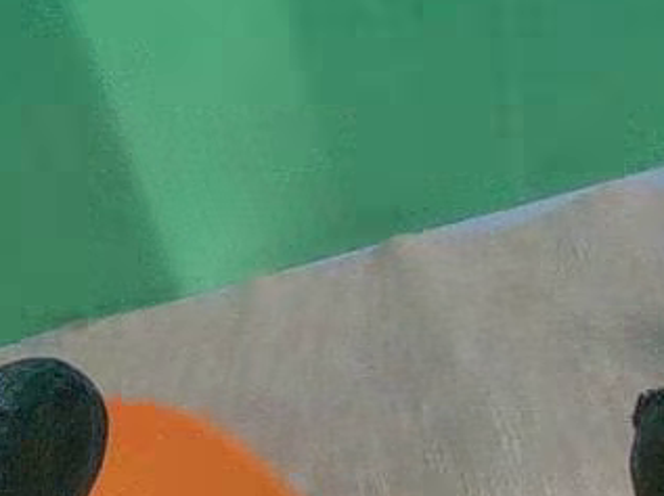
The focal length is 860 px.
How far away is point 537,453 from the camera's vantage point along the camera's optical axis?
0.248 m

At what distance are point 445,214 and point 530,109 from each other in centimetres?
5.3

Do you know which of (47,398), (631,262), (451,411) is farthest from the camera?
(631,262)

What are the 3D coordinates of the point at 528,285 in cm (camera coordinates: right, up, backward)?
(7.2, -1.4, -31.8)

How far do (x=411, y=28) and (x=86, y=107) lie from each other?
12.2cm

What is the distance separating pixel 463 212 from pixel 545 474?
0.477ft

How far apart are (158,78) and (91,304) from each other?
0.099 metres

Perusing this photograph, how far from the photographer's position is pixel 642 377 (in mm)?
268

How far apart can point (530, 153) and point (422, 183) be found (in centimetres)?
4.6

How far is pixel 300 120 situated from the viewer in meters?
0.330

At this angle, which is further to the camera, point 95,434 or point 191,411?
point 191,411

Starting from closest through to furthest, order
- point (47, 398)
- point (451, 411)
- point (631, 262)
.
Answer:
1. point (47, 398)
2. point (451, 411)
3. point (631, 262)

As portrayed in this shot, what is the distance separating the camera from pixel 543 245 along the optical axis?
1.110 ft

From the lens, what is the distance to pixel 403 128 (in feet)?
1.115

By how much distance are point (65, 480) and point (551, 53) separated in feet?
0.955

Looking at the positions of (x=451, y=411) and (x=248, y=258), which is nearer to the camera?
(x=451, y=411)

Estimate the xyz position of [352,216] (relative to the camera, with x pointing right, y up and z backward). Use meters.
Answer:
(0.008, 0.012, -0.353)

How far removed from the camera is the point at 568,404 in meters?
0.263

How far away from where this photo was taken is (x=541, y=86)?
0.343 meters

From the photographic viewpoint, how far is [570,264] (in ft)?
1.065

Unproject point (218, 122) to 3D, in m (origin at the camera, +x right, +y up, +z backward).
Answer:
(-0.043, 0.046, -0.324)

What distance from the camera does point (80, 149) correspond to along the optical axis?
0.319m
